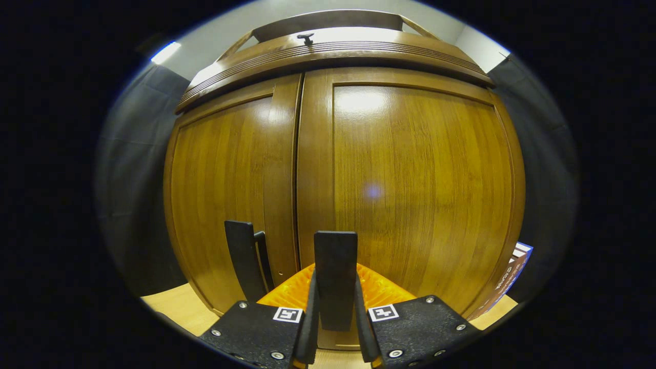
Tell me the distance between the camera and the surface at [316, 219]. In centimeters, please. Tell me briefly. The surface at [316, 219] is at a depth of 14.3 cm.
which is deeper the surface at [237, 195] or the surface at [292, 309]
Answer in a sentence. When the surface at [237, 195] and the surface at [292, 309] are compared by camera distance, the farther is the surface at [237, 195].
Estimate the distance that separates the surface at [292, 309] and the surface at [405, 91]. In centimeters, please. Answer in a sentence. The distance of the surface at [292, 309] from the surface at [405, 91] is about 22.6 cm.
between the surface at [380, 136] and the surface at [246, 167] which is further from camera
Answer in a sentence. Given the surface at [380, 136] and the surface at [246, 167], the farther one from the lens is the surface at [246, 167].
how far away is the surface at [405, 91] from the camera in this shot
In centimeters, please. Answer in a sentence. The camera sees the surface at [405, 91] at a depth of 13.0 cm.
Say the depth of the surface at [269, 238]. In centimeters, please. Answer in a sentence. Along the camera's viewing axis, the surface at [269, 238] is 15.0 cm out.
